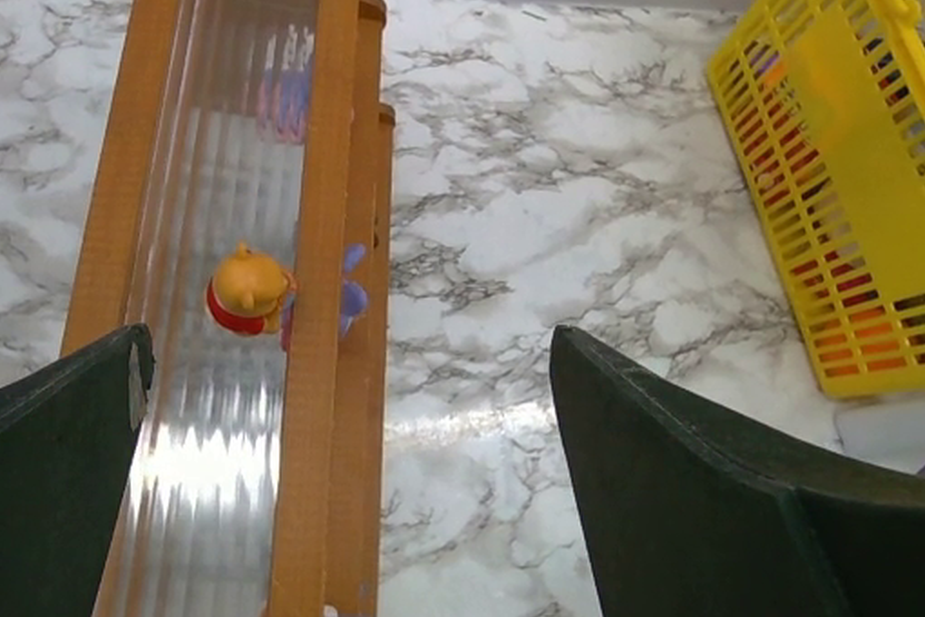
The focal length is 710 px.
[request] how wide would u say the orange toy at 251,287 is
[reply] around 2.8 centimeters
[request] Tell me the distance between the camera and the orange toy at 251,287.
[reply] around 24.5 centimeters
